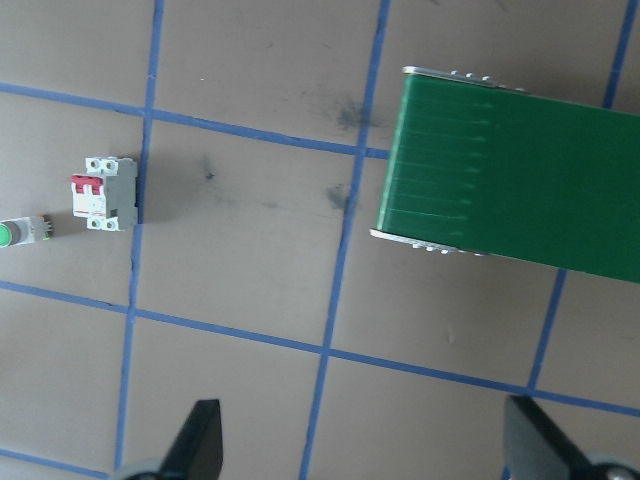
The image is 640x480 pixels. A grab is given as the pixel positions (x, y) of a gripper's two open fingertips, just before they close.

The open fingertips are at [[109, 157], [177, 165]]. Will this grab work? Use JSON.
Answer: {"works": false, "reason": "slips"}

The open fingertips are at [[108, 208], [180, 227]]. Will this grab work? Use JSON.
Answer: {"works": false, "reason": "finger_hits_object"}

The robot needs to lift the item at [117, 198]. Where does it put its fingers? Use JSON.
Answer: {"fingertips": [[70, 188], [137, 192]]}

